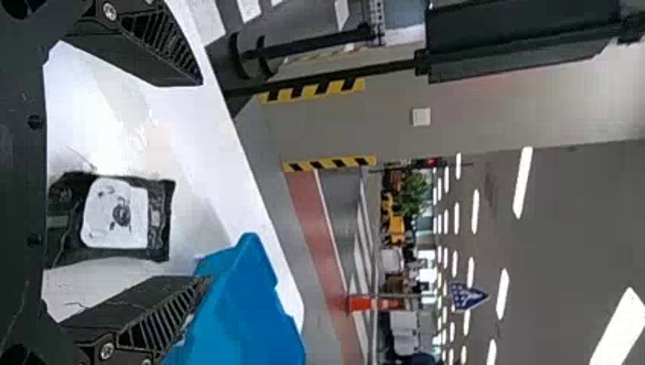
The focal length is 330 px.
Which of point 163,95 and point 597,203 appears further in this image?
point 597,203

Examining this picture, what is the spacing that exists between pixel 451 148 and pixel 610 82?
3.318ft

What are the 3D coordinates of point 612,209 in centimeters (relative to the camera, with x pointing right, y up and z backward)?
(243.8, -23.5, -274.6)

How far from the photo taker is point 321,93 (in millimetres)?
2387

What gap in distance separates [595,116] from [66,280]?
2836mm

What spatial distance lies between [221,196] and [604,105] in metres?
2.613

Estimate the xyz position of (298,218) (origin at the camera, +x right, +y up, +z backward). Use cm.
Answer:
(-23.2, -35.9, -320.0)

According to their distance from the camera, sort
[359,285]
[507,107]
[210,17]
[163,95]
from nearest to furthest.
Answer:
[163,95] < [210,17] < [507,107] < [359,285]

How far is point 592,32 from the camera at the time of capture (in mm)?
1278

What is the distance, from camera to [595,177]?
298.6cm

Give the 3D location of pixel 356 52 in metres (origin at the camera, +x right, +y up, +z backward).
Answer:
(0.288, 1.101, -2.802)

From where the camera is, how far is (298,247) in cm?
314.9

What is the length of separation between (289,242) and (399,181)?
8.008 metres

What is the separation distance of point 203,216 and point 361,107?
2078 millimetres

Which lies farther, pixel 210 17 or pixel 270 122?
pixel 270 122

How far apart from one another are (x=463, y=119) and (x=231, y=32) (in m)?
1.704

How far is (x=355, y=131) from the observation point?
8.314 feet

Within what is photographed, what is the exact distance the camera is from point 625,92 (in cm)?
205.7

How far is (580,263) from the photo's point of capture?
10.360ft

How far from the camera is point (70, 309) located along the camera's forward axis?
11.19 inches

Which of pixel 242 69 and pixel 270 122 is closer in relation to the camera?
pixel 242 69

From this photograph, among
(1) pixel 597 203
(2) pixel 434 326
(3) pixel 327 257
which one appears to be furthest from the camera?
(2) pixel 434 326

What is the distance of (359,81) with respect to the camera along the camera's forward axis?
2286mm
